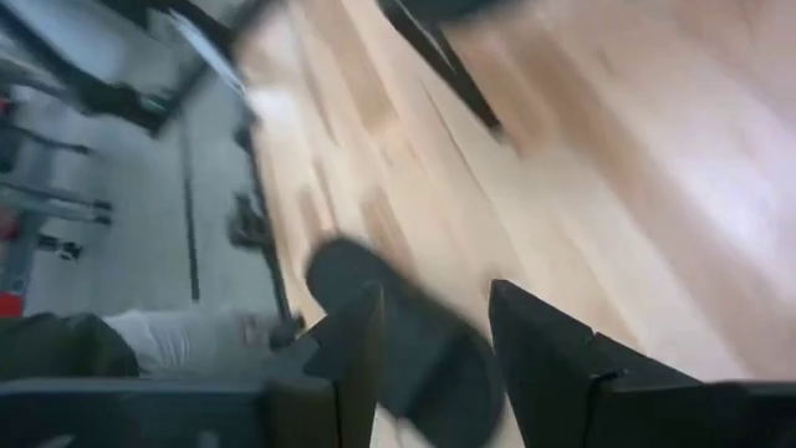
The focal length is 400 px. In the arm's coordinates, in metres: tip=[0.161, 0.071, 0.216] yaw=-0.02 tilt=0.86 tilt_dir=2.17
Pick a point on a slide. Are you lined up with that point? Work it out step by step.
Slide: at (342, 266)
Where the gripper would land if lowered straight down: (594, 332)
Offset right in the picture ≈ -0.228 m
Offset up in the picture ≈ 0.070 m
Picture right, in the arm's axes = (cos(yaw), sin(yaw)) = (cos(-0.02), sin(-0.02)) = (1.000, -0.020)
Picture up, in the arm's axes = (-sin(yaw), cos(yaw)) = (0.020, 1.000)
Move = offset right * picture right + offset up * picture up = -0.228 * (1.000, -0.020) + 0.070 * (0.020, 1.000) = (-0.227, 0.075) m
Goal = tip + move = (0.161, 0.071) + (-0.227, 0.075) = (-0.066, 0.146) m
Distance to move = sqrt((-0.227)^2 + 0.075^2) = 0.239 m
Lined up (within 0.02 m)? 0.239 >= 0.02, so no
